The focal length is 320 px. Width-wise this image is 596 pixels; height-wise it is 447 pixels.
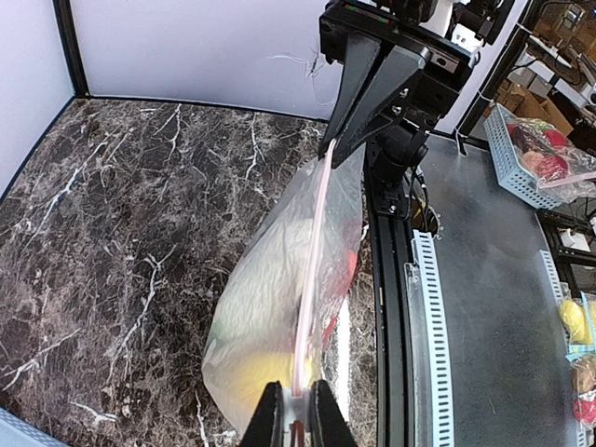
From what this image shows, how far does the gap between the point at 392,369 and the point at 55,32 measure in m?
0.957

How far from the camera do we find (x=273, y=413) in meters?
0.072

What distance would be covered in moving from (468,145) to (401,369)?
0.632m

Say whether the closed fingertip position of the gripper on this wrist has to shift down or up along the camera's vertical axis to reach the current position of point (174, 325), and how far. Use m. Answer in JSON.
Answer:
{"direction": "down", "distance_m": 0.082}

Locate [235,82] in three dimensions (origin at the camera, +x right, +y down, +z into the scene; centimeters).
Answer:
(-12.8, -33.3, 69.0)

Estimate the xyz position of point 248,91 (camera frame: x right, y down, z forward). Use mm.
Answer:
(-99, -316, 711)

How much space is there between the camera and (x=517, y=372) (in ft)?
1.387

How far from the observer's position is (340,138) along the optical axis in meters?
0.171

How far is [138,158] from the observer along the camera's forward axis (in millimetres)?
551

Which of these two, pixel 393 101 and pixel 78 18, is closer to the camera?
pixel 393 101

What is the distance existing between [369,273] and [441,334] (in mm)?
158

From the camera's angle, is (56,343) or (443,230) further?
(443,230)

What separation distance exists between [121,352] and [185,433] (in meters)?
0.136

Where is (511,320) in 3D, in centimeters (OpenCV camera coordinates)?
(41.5, 17.9, 48.0)

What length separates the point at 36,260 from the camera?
1.323 feet

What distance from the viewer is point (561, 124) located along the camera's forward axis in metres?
2.224

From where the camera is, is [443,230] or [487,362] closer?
[487,362]

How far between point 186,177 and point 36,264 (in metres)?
0.304

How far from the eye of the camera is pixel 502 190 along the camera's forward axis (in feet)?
2.228

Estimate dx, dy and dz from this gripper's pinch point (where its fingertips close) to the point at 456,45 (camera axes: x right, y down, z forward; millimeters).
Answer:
(98, -163, 62)

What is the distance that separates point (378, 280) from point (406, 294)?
5.2cm

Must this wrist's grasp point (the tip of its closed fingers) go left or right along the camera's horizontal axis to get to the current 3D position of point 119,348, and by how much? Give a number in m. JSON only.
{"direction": "left", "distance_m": 0.232}

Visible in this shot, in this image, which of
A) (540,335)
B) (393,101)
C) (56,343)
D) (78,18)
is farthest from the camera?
(78,18)

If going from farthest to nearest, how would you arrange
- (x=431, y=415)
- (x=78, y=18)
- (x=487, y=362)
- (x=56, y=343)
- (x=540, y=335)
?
(x=78, y=18)
(x=540, y=335)
(x=487, y=362)
(x=431, y=415)
(x=56, y=343)

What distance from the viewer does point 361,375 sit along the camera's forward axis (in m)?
0.400

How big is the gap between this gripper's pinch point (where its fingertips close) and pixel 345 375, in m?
0.348

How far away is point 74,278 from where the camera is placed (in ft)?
1.324
